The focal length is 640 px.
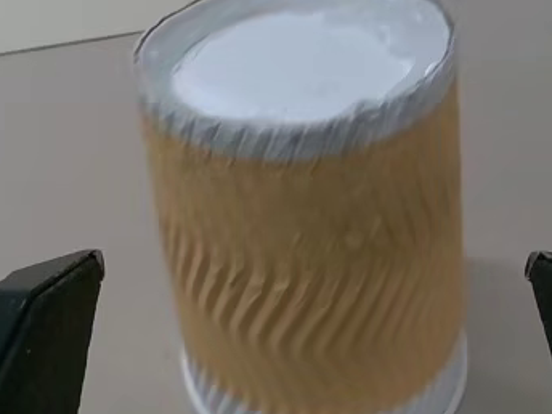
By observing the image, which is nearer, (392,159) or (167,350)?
(392,159)

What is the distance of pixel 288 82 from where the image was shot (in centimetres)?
10.4

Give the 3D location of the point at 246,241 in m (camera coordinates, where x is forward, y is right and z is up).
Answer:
(0.107, -0.005, -0.006)

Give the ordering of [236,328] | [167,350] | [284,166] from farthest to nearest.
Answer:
1. [167,350]
2. [236,328]
3. [284,166]

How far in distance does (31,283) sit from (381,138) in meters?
0.054

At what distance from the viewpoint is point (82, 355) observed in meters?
0.091

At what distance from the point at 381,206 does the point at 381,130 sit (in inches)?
0.52

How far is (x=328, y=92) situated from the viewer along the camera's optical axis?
0.331 ft

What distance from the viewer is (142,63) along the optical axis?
0.371 ft

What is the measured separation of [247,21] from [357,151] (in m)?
0.041

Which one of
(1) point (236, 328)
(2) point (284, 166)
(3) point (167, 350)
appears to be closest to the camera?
(2) point (284, 166)

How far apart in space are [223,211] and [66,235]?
0.110 metres

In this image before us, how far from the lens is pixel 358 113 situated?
0.314 ft

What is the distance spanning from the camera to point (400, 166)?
102 millimetres

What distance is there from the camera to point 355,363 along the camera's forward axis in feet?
0.396

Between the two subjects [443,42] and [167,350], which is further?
[167,350]

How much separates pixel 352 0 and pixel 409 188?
39mm

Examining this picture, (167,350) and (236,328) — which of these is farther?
(167,350)

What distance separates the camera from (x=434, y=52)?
0.345 ft

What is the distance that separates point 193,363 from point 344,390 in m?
0.038

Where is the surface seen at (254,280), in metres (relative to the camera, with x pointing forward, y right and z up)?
(0.112, -0.004, -0.013)

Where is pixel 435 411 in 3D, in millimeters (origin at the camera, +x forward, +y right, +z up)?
(138, 35, -45)

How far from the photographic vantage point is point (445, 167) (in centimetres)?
11.8
